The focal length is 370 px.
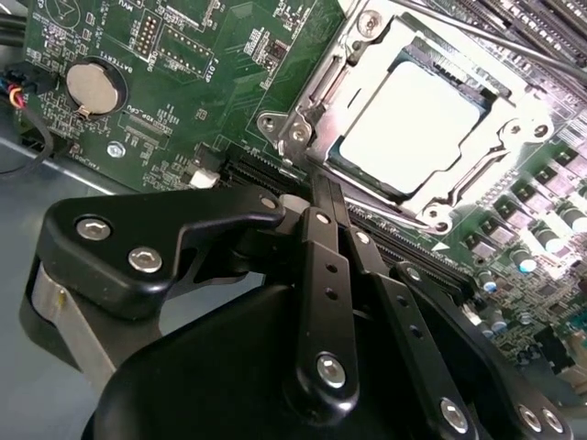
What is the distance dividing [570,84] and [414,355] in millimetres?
122

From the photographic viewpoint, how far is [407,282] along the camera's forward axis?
111 millimetres

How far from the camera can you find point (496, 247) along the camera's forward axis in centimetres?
17.4

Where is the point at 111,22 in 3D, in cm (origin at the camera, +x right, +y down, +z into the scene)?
(-6.6, -7.2, 13.2)

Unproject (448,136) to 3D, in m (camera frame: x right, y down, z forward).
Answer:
(0.061, -0.032, 0.140)

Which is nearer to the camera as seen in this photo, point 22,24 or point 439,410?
point 439,410

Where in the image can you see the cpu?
(414, 128)

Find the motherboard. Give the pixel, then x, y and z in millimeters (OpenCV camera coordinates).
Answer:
[193,91], at (-39, -51, 145)

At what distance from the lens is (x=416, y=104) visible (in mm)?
133

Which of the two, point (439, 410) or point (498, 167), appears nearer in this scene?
point (439, 410)

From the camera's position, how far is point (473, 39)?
4.96 inches

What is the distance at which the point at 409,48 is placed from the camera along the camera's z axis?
0.414 ft

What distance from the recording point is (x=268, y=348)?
0.230 ft

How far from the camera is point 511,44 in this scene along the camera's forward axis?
0.126 meters

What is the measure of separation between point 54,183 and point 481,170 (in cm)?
18.0

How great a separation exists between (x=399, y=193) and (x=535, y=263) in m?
0.076

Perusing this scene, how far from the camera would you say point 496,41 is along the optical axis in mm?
126

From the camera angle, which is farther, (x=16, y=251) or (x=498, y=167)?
(x=16, y=251)

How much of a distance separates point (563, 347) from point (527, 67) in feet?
0.493
